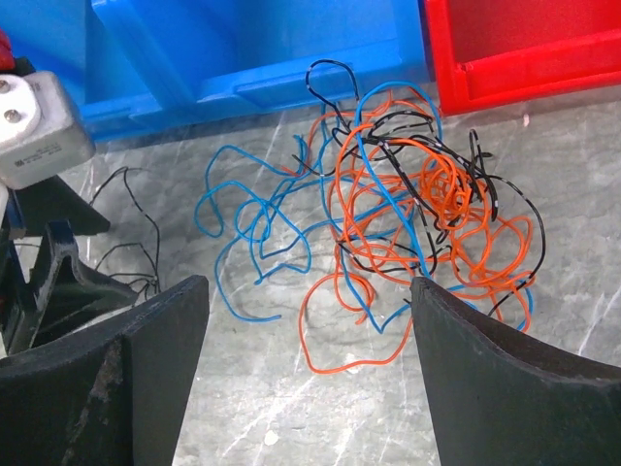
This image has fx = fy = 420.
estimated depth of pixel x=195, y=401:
313 millimeters
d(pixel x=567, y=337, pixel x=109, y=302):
277 millimeters
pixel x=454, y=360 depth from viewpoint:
97 millimeters
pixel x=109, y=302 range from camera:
273 millimeters
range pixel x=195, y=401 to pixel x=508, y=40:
324 millimeters
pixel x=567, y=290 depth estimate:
233 millimeters
